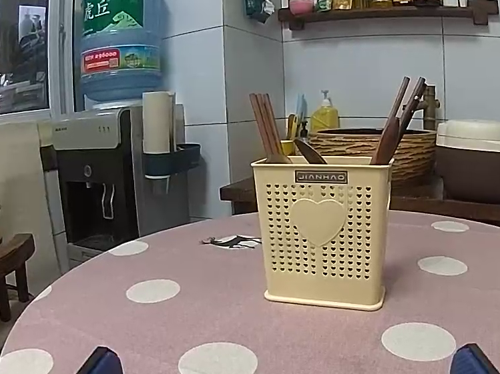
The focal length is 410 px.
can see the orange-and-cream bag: false
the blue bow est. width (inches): not in the image
the cream perforated utensil holder_width (inches): 5.1
